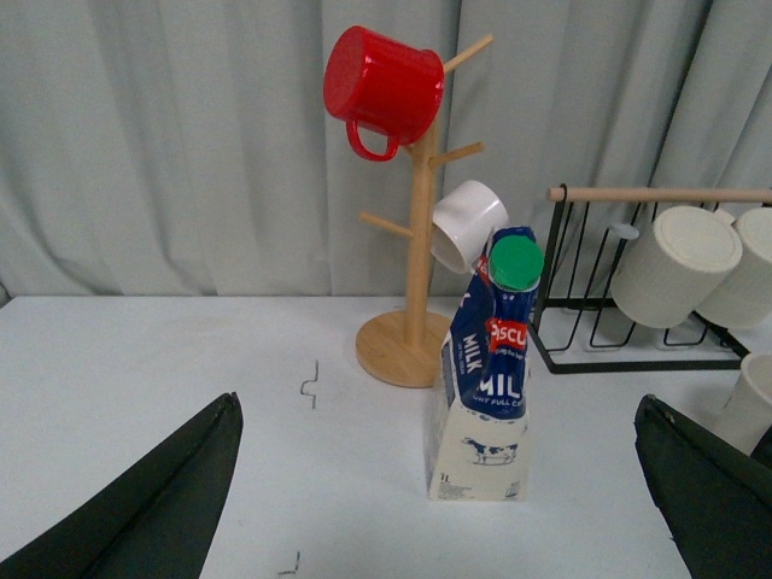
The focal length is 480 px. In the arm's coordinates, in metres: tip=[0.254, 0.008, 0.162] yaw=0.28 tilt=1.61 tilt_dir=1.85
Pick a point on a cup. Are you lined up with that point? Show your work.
Cup: pixel (384, 85)
Spot straight below the gripper: below the image
Offset right in the image ≈ -0.012 m
Offset up in the image ≈ 0.281 m
Image right, in the arm's axes = (cos(yaw), sin(yaw)) = (cos(0.28), sin(0.28)) = (0.961, 0.276)
Image up, in the arm's axes = (-sin(yaw), cos(yaw)) = (-0.276, 0.961)
Move = offset right × image right + offset up × image up = -0.012 × (0.961, 0.276) + 0.281 × (-0.276, 0.961) = (-0.089, 0.267) m
New position = tip + move = (0.254, 0.008) + (-0.089, 0.267) = (0.165, 0.275) m
Distance to move = √((-0.089)² + 0.267²) = 0.281 m
Lined up (within 0.02 m)? 0.281 ≥ 0.02, so no
